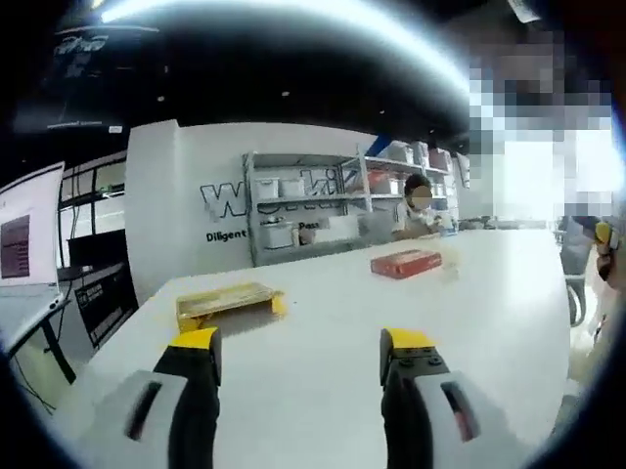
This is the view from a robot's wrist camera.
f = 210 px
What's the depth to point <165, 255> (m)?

2.21 metres.

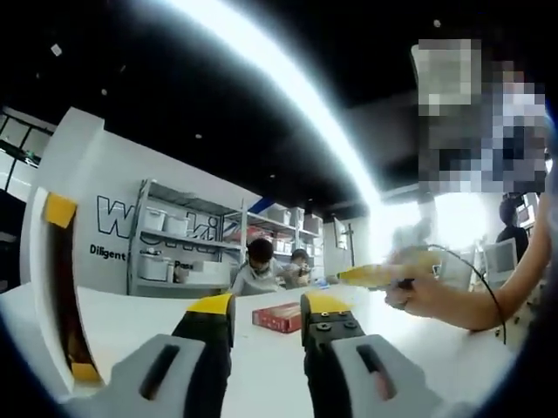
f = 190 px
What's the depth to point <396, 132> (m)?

2.25 metres.

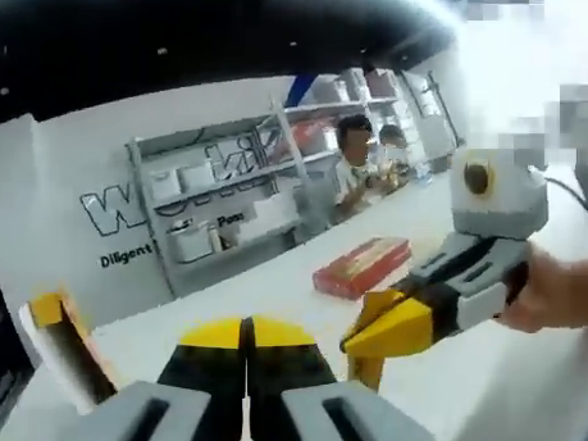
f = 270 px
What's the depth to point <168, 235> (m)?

2.14 metres.

